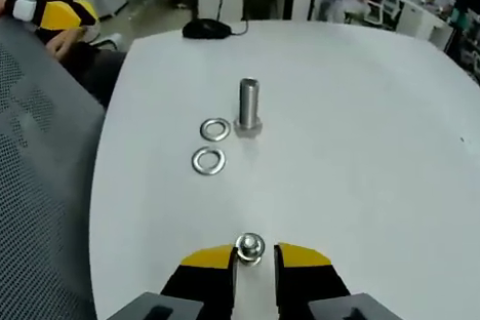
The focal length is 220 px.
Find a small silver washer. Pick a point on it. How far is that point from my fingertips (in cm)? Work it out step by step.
Where the fingertips would meet: at (265, 237), depth ≈ 12.8 cm
Small silver washer: at (208, 150), depth ≈ 23.5 cm
Ahead = object depth - fingertip depth = 23.5 - 12.8 = 10.7 cm
Right of the fingertips ≈ -5.4 cm
Down from the fingertips ≈ -5.3 cm
Distance = sqrt(ahead^2 + right^2 + down^2) = sqrt(10.7^2 + (-5.4)^2 + (-5.3)^2) = 13.1 cm
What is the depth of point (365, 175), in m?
0.220
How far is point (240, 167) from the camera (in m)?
0.225
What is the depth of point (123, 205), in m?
0.190
